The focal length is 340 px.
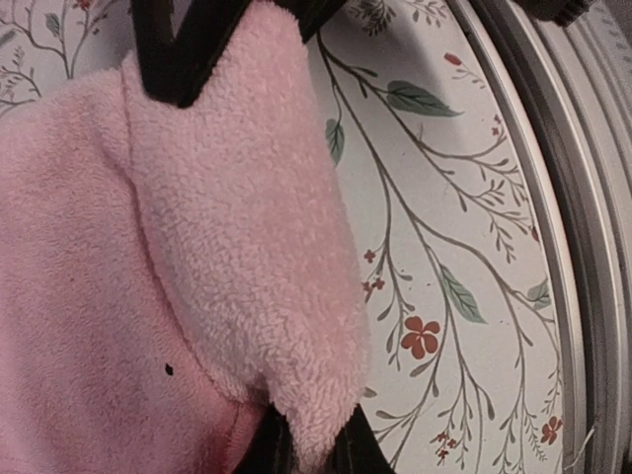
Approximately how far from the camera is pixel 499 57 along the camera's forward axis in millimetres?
135

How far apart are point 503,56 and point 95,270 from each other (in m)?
0.205

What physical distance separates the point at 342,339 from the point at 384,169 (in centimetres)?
6.9

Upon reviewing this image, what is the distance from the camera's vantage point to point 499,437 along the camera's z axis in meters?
0.112

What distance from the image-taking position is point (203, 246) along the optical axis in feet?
0.270

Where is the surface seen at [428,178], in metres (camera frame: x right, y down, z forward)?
(0.044, -0.021, 0.123)

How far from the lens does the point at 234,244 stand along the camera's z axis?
0.265 ft

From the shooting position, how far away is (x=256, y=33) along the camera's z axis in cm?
8.1

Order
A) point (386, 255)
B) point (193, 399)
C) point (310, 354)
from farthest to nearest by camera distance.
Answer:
1. point (386, 255)
2. point (193, 399)
3. point (310, 354)

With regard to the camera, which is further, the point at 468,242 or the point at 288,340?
the point at 468,242

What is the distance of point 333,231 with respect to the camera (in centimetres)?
8.6

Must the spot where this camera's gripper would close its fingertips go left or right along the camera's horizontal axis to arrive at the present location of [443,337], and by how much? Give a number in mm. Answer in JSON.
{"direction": "right", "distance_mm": 49}

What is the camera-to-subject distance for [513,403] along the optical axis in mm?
114

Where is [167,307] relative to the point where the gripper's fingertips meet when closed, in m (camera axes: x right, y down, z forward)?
(-0.046, -0.028, 0.003)

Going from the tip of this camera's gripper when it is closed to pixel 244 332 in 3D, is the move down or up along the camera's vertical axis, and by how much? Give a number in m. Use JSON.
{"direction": "up", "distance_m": 0.027}

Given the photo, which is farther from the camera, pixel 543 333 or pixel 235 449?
pixel 543 333

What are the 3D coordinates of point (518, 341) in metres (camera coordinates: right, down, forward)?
(0.086, 0.045, 0.118)

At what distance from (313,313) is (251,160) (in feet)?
0.133

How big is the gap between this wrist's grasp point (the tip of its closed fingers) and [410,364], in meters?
0.041

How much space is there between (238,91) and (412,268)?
0.273ft

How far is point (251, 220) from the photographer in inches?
3.21

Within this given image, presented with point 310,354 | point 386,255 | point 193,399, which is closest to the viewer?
point 310,354

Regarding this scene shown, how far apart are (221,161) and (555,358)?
15.7 centimetres

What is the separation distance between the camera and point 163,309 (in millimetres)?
97

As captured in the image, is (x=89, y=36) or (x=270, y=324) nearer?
(x=270, y=324)

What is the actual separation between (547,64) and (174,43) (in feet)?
0.591

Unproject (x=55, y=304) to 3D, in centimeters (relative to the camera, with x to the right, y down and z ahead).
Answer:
(-9.3, 2.6, 9.6)
